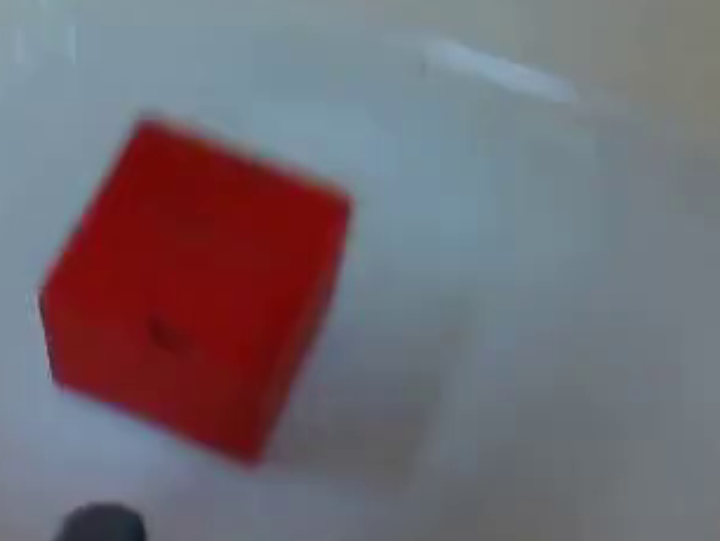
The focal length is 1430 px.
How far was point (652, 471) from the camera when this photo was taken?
33.8cm

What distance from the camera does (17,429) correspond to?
12.99 inches

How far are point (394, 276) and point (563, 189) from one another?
0.167 ft

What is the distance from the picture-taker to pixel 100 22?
38.4 cm

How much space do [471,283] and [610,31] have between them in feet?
0.236

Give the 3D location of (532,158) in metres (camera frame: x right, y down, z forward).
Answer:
(0.045, -0.029, 0.378)

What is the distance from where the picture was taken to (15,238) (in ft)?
1.159

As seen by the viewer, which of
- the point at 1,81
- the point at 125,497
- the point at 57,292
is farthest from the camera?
the point at 1,81

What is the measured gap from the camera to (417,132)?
37.9 centimetres

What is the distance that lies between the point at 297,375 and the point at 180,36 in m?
0.105

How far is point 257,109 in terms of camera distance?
378 millimetres

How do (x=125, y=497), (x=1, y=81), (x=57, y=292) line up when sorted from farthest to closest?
(x=1, y=81) > (x=125, y=497) > (x=57, y=292)

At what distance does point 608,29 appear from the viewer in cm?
36.4

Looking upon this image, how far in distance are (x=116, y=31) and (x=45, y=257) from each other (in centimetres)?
7.1

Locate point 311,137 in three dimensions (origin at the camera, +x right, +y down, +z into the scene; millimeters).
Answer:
(-13, -35, 376)

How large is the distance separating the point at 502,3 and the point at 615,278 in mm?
75

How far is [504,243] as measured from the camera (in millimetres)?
365

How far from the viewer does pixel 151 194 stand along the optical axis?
0.299 meters

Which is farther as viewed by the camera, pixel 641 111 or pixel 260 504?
pixel 641 111

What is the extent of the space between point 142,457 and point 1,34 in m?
0.128

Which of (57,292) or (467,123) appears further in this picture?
(467,123)

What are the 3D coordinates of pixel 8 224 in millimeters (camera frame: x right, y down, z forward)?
(-89, -11, 355)

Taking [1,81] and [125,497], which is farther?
[1,81]
